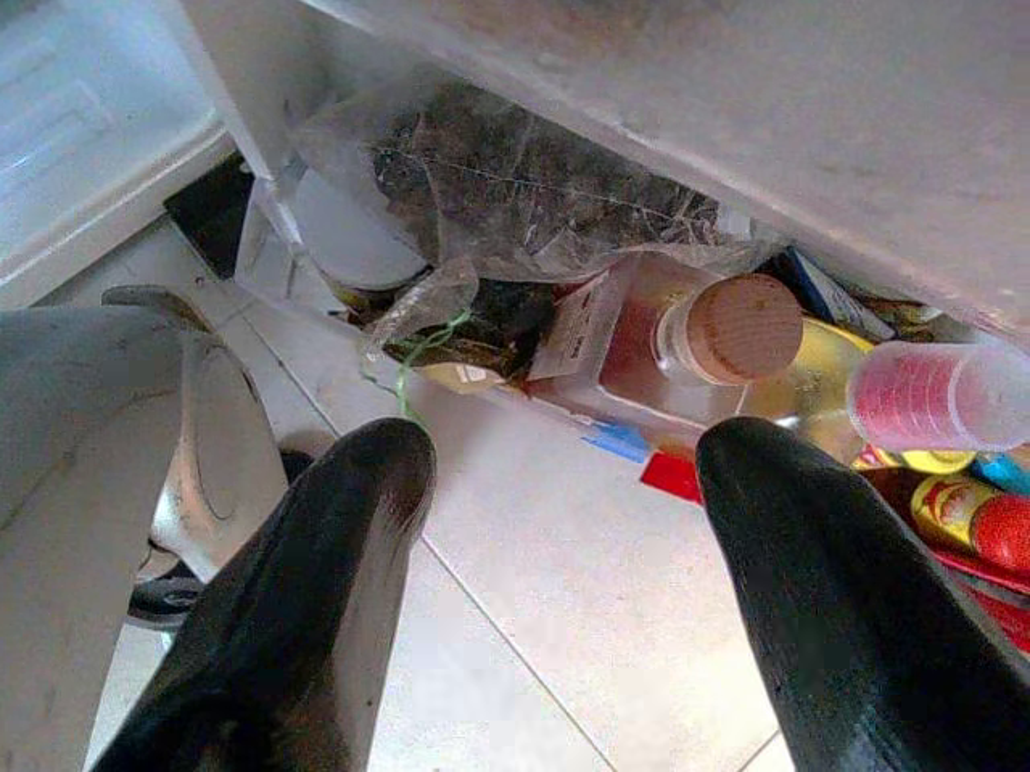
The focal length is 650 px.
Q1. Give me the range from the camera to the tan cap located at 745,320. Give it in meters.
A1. 0.192 m.

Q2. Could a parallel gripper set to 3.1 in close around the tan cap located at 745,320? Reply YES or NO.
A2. YES.

